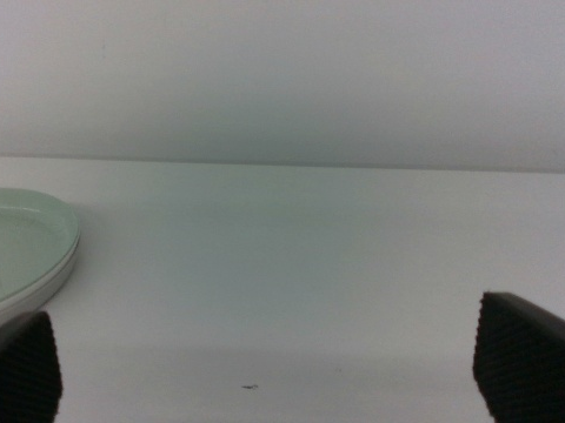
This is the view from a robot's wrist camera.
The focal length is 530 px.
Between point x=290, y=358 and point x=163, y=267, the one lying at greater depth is point x=163, y=267.
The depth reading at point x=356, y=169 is 599 mm.
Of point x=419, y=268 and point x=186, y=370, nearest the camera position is point x=186, y=370.
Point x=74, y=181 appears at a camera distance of 553 mm.
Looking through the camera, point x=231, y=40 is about 575 mm away.
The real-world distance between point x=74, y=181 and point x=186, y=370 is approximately 301 mm.
